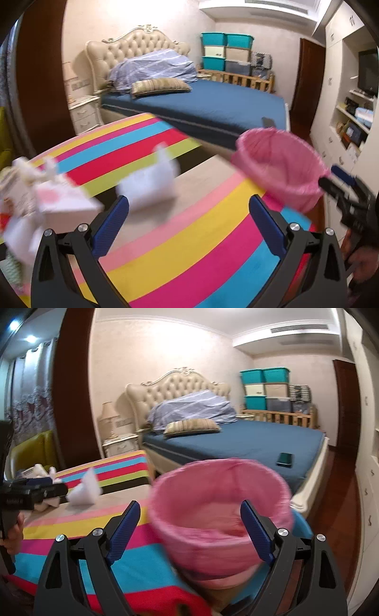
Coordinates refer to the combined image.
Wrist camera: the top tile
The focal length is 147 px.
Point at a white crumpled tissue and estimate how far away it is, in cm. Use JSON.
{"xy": [151, 182], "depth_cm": 19.1}
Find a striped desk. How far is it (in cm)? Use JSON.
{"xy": [189, 248], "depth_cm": 15.0}
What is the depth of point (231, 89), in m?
1.596
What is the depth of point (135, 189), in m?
0.184
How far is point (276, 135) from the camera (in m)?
0.367
